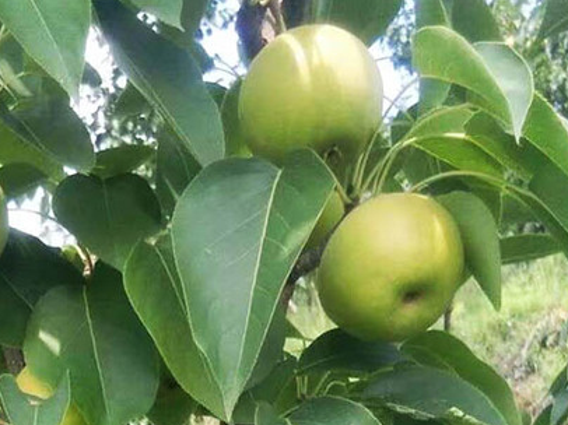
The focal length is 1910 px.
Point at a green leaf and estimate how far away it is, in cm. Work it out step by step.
Location: (242, 255)
Edges: (203, 400), (267, 162)
Size in the image = √((267 - 203)² + (400 - 162)²) = 246 px
Actual size ≈ 10.9 cm
Depth = focal length · actual size / size in the image = 1910 · 10.9 / 246 = 84.6 cm
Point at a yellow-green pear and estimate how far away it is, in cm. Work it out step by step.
Location: (391, 267)
Edges: (342, 327), (442, 207)
Size in the image = √((442 - 342)² + (327 - 207)²) = 156 px
Actual size ≈ 7.4 cm
Depth = focal length · actual size / size in the image = 1910 · 7.4 / 156 = 90.6 cm
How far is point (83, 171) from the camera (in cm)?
94.0
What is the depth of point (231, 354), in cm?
81.7
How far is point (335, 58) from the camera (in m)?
0.896
